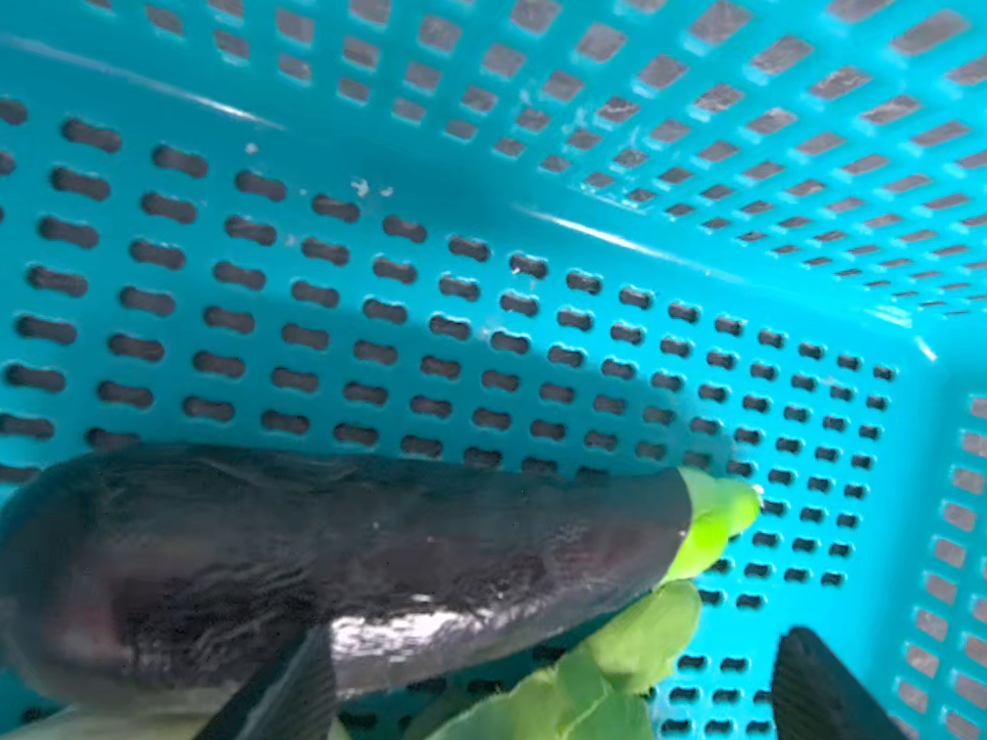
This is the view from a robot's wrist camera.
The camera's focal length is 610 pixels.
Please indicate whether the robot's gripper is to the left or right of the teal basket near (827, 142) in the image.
left
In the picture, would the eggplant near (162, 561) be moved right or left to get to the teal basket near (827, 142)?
right
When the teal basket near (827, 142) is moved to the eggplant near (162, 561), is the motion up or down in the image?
down
